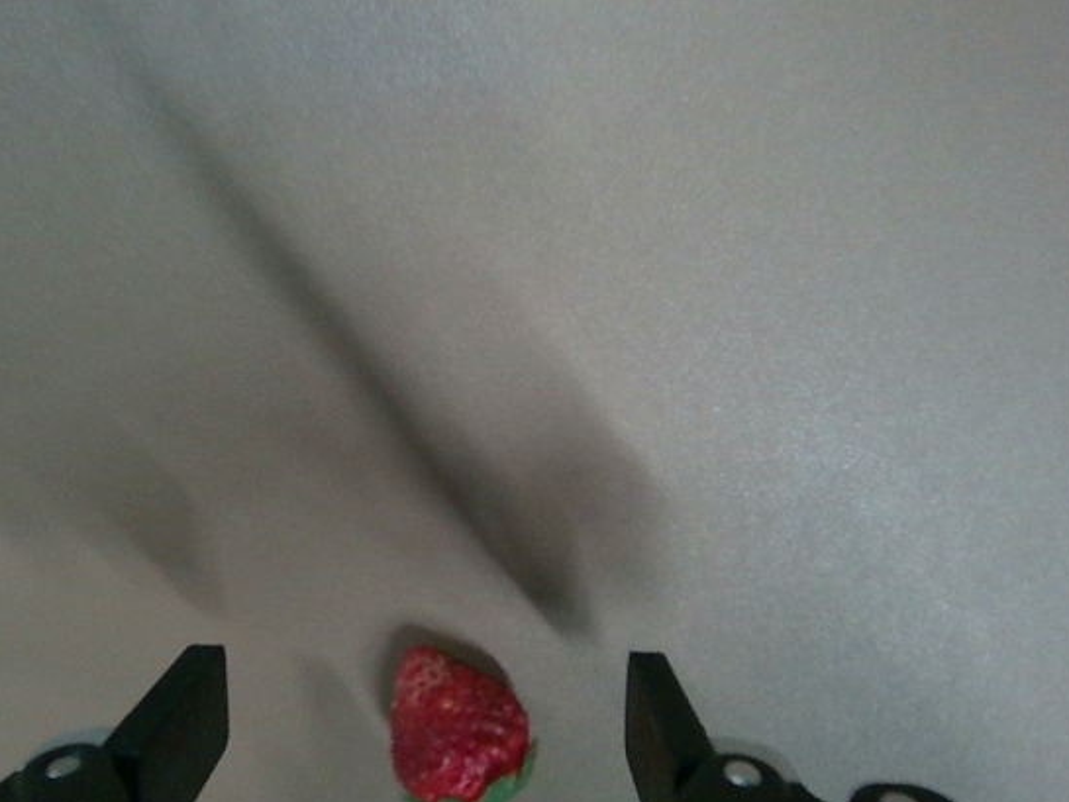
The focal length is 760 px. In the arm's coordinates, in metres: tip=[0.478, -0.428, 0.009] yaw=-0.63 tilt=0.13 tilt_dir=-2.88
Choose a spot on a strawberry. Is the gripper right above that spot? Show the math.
Strawberry: at (461, 750)
Where the gripper would land: (428, 696)
Gap right in the image ≈ 0.007 m
Gap up in the image ≈ -0.008 m
Image right, in the arm's axes = (cos(yaw), sin(yaw)) = (cos(-0.63), sin(-0.63)) = (0.808, -0.589)
Image up, in the arm's axes = (-sin(yaw), cos(yaw)) = (0.589, 0.808)
Move = gap right · image right + gap up · image up = 0.007 · (0.808, -0.589) + (-0.008) · (0.589, 0.808) = (0.001, -0.011) m
Goal = tip + move = (0.478, -0.428) + (0.001, -0.011) = (0.479, -0.439) m
Distance to move = √(0.001² + (-0.011)²) = 0.011 m
Lined up (within 0.02 m)? 0.011 < 0.02, so yes
